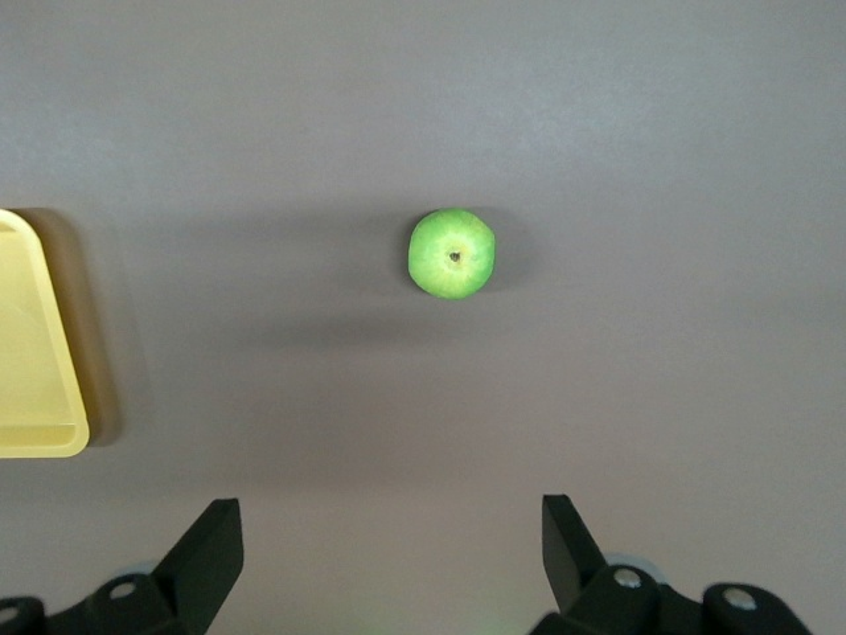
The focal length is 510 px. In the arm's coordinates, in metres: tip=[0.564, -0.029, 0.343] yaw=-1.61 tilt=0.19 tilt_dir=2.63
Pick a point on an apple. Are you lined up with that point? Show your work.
Apple: pixel (454, 245)
Spot straight below the gripper: (438, 294)
Error right in the picture ≈ 0.013 m
Error up in the picture ≈ 0.043 m
Picture right, in the arm's axes = (cos(yaw), sin(yaw)) = (cos(-1.61), sin(-1.61)) = (-0.039, -0.999)
Picture up, in the arm's axes = (-sin(yaw), cos(yaw)) = (0.999, -0.039)
Move = error right · picture right + error up · picture up = 0.013 · (-0.039, -0.999) + 0.043 · (0.999, -0.039) = (0.042, -0.015) m
New position = tip + move = (0.564, -0.029) + (0.042, -0.015) = (0.606, -0.044) m
Length of the move = √(0.042² + (-0.015)²) = 0.045 m
Lined up (within 0.02 m)? 0.045 ≥ 0.02, so no
